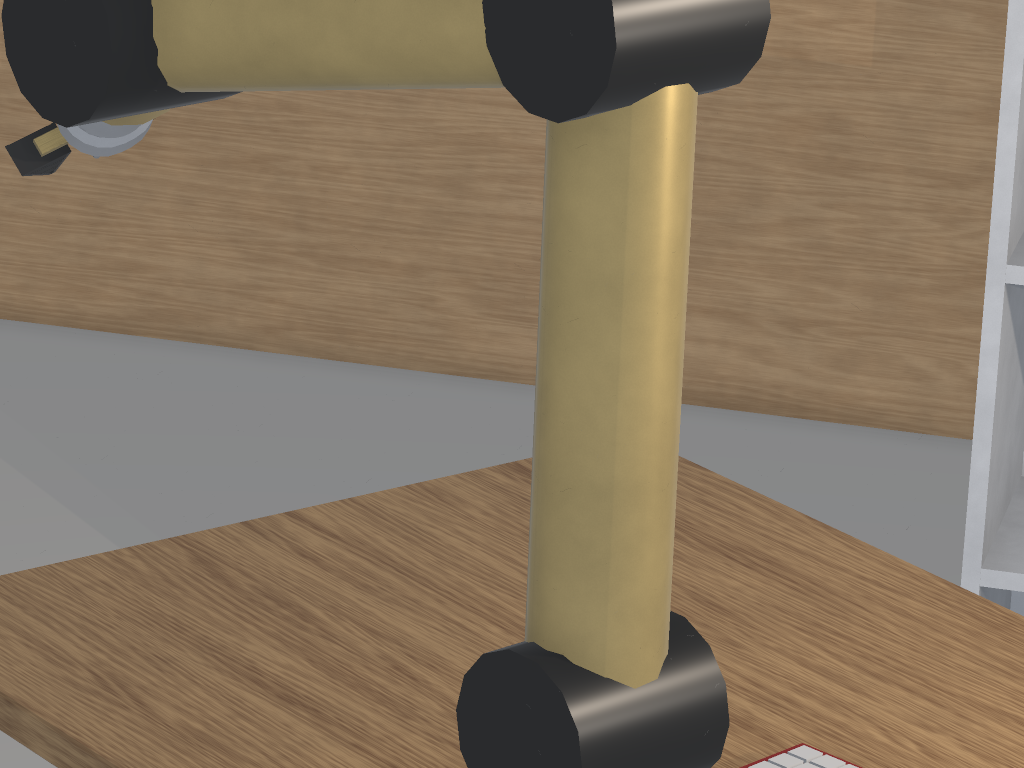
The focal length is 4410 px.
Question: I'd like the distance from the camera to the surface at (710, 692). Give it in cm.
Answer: 260

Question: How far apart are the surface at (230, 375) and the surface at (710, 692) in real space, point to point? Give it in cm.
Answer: 311

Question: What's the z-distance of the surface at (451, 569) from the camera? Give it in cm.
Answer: 315

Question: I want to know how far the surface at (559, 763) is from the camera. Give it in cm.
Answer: 255

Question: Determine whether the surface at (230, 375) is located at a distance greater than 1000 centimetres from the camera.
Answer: no

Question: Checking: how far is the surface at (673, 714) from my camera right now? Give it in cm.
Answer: 258

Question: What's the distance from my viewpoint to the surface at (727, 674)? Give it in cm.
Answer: 299

